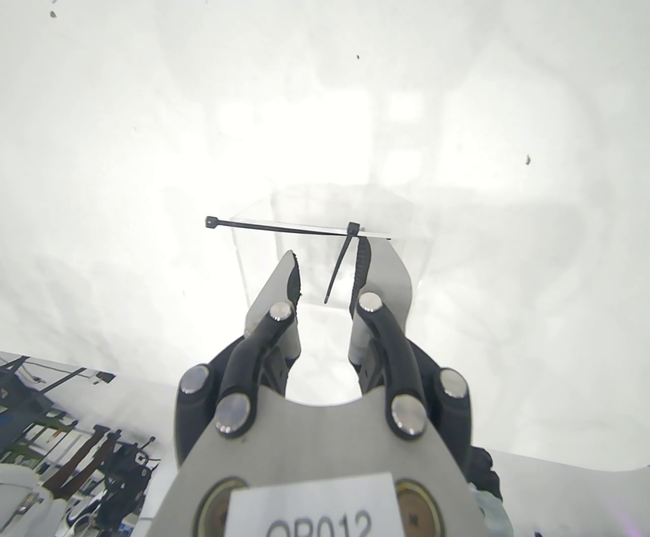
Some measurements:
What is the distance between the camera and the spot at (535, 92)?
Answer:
4 in from the camera.
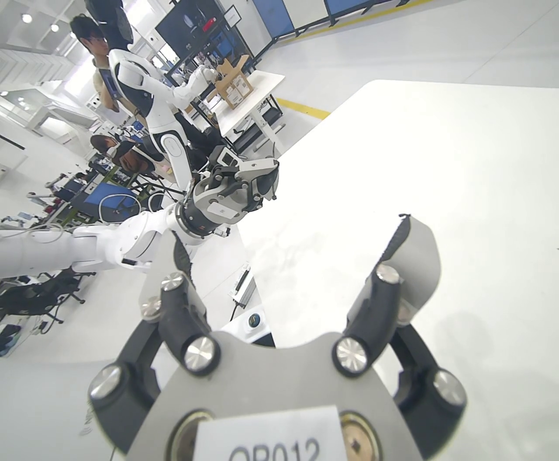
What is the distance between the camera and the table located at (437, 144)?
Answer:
14 in from the camera.
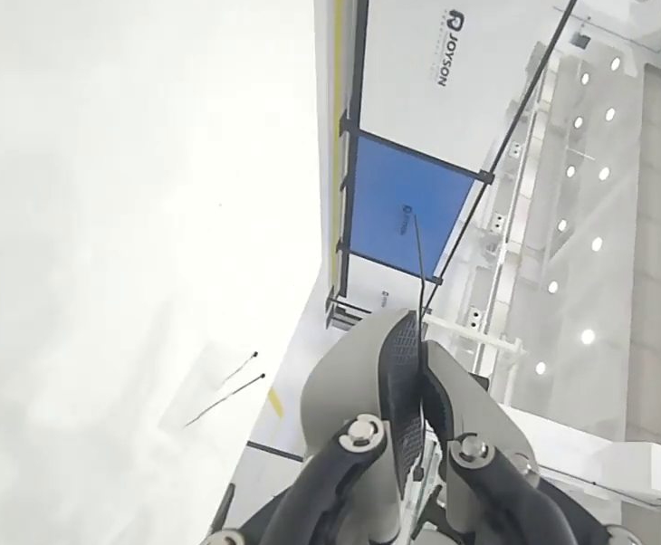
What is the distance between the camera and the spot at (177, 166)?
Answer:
13 in from the camera.
